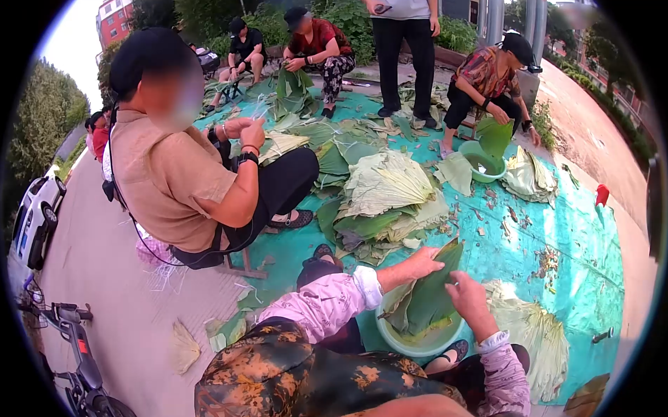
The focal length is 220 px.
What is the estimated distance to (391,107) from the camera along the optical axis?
60.01 inches

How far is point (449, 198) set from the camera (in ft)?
3.418

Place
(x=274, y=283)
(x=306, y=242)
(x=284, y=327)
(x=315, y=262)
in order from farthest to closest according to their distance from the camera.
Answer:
(x=306, y=242)
(x=274, y=283)
(x=315, y=262)
(x=284, y=327)

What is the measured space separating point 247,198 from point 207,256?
0.945 ft

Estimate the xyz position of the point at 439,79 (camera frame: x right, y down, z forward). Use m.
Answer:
(1.245, -1.509, 1.988)

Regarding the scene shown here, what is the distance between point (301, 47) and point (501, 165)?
179.9cm

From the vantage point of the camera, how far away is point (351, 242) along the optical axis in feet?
2.933

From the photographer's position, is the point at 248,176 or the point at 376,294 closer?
the point at 376,294

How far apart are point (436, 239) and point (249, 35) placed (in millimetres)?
2908

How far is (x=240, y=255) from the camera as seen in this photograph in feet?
3.286

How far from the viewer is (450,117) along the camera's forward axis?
3.425 feet

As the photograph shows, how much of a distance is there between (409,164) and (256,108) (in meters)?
1.726

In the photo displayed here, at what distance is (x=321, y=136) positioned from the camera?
48.41 inches

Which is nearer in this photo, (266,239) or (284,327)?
(284,327)

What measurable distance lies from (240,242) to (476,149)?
1376mm

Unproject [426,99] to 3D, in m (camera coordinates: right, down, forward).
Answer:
(0.687, -0.806, 1.346)

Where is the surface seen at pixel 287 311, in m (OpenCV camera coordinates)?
(-0.075, 0.169, 0.320)

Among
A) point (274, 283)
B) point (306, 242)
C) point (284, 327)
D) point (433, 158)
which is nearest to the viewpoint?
point (284, 327)

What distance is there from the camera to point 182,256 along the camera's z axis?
22.07 inches

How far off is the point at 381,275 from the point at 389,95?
1.504m

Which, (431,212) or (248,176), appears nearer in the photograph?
(248,176)

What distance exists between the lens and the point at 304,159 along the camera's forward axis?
0.772 m

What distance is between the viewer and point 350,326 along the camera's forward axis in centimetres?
48.5
